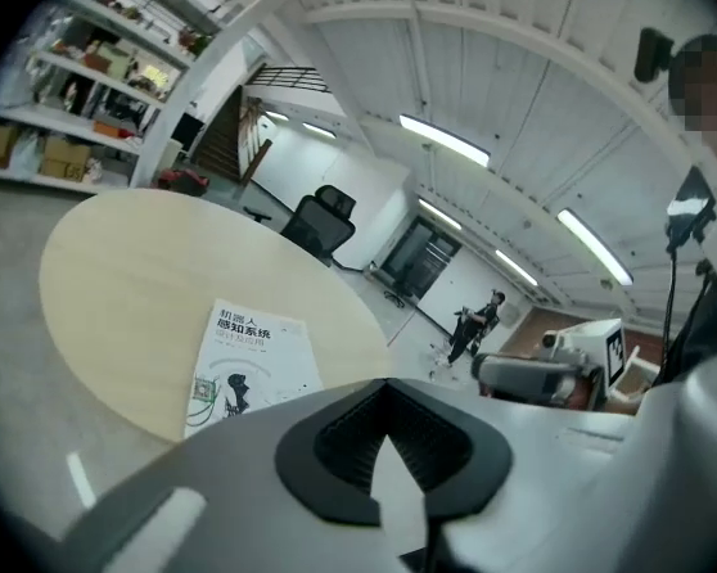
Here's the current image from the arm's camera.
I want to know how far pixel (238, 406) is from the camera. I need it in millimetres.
203
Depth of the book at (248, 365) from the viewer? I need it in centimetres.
26.6
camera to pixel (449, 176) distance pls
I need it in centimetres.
317.2
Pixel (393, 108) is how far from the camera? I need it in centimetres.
234.7
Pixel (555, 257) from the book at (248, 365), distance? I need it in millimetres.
4551
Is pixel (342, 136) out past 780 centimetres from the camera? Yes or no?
No.
